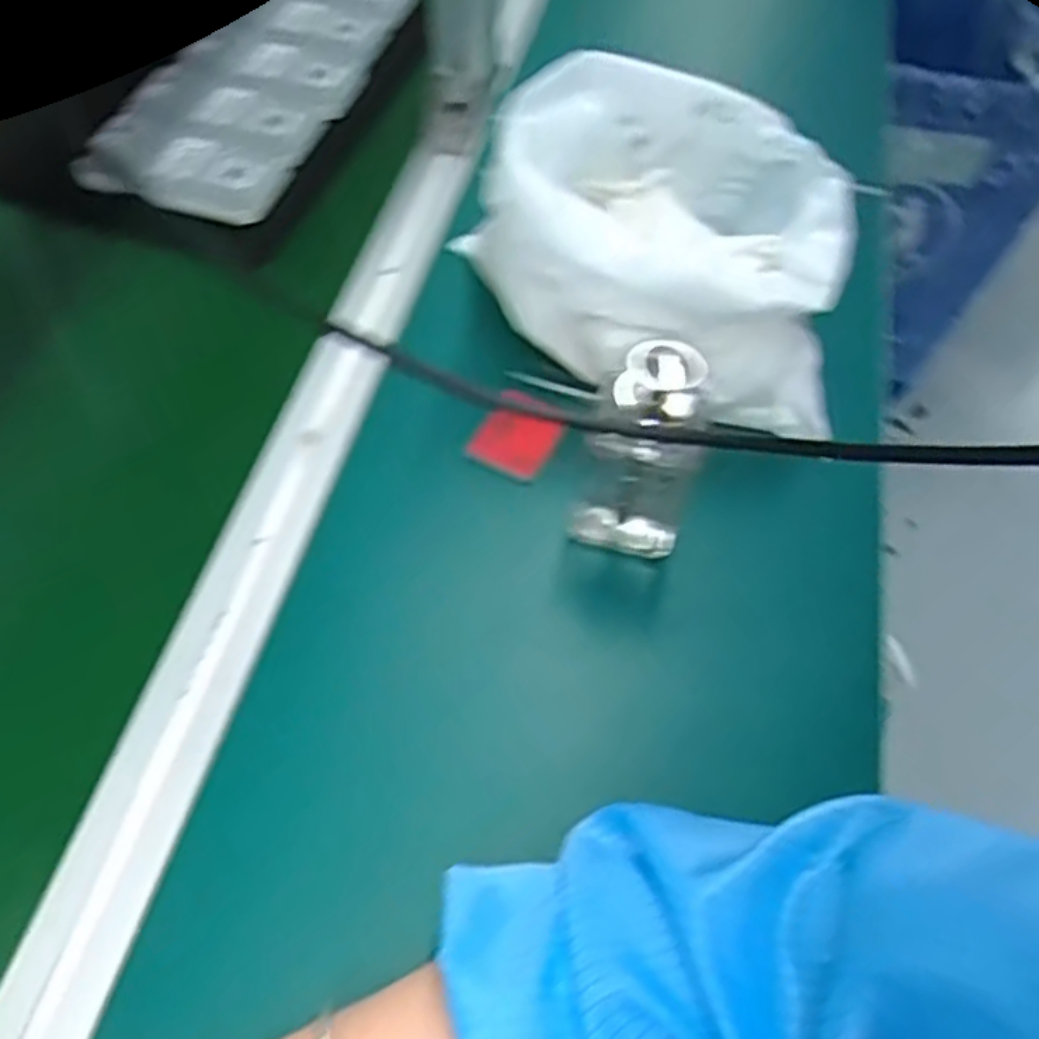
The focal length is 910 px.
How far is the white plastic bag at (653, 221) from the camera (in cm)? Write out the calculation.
Endpoints: (482, 176), (845, 285)
True span ≈ 20.8 cm
Apparent span = √((845 − 482)² + (285 − 176)²) = 379 px
Distance = focal length × true span ÷ apparent span = 910 × 20.8 ÷ 379 = 49.9 cm
